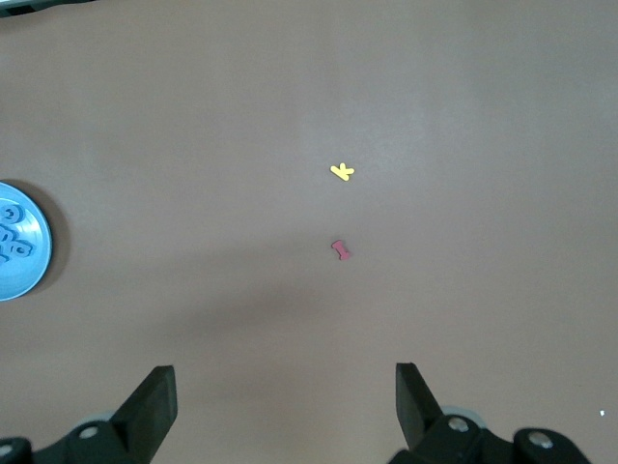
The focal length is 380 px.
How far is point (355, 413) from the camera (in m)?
0.642
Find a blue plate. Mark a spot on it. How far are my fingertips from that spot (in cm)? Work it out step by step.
Where the fingertips would meet: at (286, 369), depth ≈ 16.4 cm
Blue plate: at (24, 229), depth ≈ 61.1 cm
Forward = object depth − fingertip depth = 61.1 − 16.4 = 44.7 cm
Right of the fingertips ≈ -46.2 cm
Down from the fingertips ≈ -6.6 cm
Distance = √(forward² + right² + down²) = √(44.7² + (-46.2)² + (-6.6)²) = 64.6 cm
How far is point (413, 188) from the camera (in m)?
0.597
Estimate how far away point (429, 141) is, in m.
0.589
